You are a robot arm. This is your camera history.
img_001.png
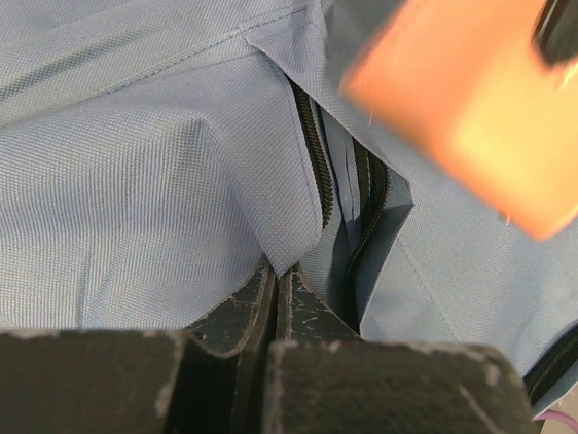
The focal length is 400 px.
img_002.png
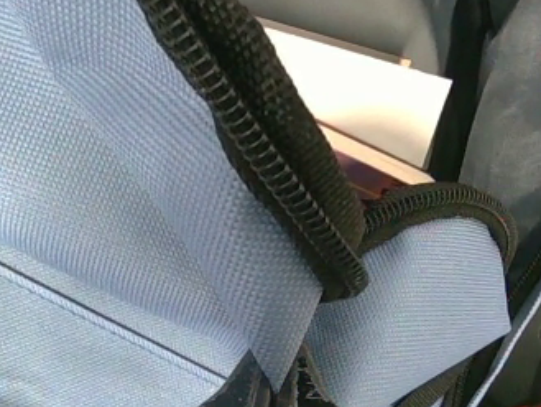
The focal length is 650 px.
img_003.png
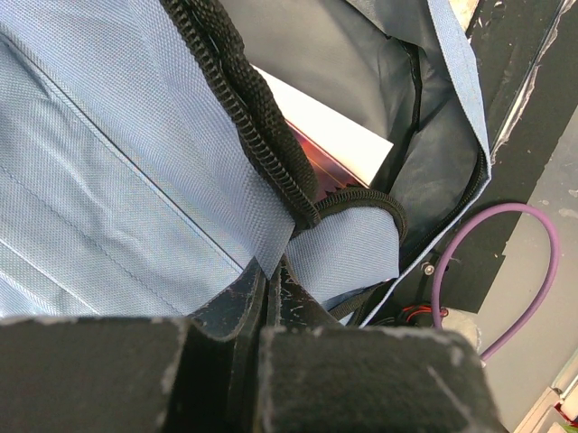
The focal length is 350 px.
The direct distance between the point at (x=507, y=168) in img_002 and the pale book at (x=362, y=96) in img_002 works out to 6.8 cm.
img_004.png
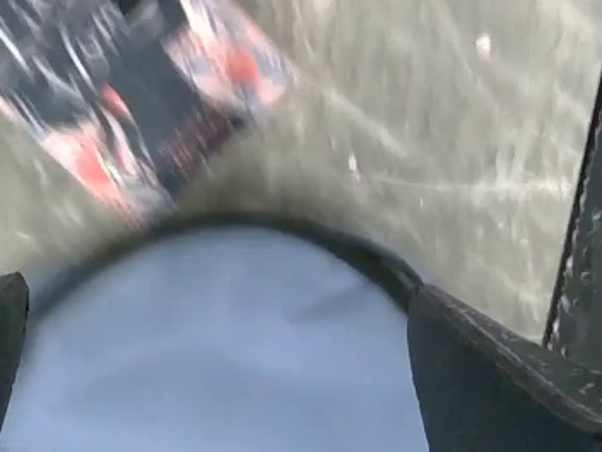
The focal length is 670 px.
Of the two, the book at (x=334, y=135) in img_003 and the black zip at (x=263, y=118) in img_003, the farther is the book.
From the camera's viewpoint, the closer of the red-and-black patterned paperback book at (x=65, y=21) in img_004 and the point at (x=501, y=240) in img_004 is the red-and-black patterned paperback book at (x=65, y=21) in img_004.
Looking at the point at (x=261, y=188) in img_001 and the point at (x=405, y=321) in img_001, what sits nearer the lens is the point at (x=261, y=188) in img_001.
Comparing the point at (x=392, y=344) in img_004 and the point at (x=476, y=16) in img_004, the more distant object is the point at (x=476, y=16) in img_004.
